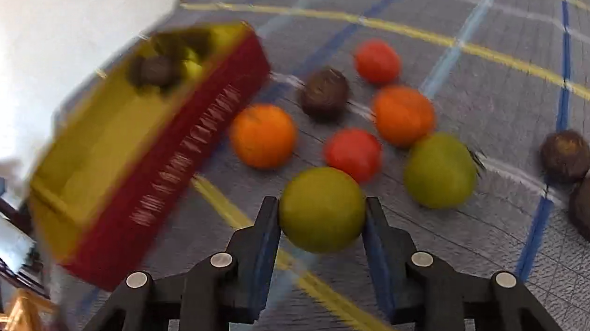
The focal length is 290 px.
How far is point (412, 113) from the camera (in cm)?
15.2
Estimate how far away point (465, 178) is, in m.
0.119
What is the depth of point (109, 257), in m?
0.129
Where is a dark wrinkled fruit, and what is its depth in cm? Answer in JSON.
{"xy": [323, 98], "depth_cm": 18.7}
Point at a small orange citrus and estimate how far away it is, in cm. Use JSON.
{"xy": [263, 133], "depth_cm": 16.6}
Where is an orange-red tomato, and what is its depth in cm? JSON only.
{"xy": [351, 150], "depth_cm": 14.7}
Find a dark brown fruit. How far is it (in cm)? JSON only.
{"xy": [564, 150], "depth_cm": 11.6}
